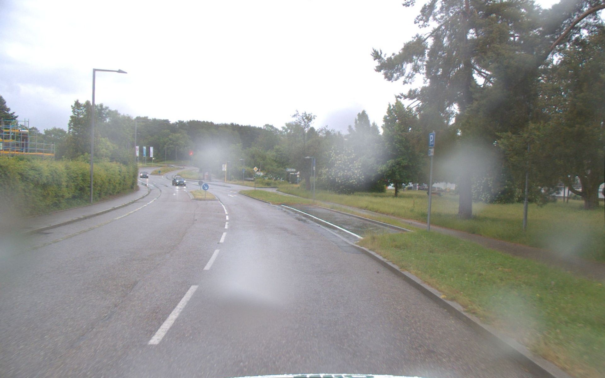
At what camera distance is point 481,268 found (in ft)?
30.6

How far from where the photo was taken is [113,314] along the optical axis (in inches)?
243

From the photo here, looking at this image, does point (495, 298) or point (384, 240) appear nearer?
point (495, 298)

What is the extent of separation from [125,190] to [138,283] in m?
45.7

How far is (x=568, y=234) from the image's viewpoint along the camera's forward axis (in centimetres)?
1597

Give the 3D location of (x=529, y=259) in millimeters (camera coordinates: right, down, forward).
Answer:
(4512, 1431, 10355)

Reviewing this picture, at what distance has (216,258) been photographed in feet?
35.4

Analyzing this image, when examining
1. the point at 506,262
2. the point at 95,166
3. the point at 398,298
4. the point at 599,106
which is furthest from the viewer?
the point at 95,166

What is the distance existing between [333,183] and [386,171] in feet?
18.5

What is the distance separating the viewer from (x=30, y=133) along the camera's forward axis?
48.9 meters

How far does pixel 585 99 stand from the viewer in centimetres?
1075

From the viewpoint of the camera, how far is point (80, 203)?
2954cm

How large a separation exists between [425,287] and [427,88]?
17.5m

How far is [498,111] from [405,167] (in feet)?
115

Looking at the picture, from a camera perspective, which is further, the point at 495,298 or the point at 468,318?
the point at 495,298

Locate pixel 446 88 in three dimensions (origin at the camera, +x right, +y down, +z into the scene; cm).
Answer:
(597, -401, 2193)

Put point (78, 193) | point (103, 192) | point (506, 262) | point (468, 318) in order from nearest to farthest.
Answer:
point (468, 318)
point (506, 262)
point (78, 193)
point (103, 192)

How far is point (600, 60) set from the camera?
438 inches

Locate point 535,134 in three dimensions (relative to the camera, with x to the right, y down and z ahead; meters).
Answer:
(5.32, -1.15, 11.89)

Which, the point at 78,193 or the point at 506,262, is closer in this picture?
the point at 506,262

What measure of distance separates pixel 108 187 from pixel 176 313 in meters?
35.3

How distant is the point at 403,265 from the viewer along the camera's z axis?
9153 mm

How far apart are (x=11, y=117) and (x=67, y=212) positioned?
41602mm
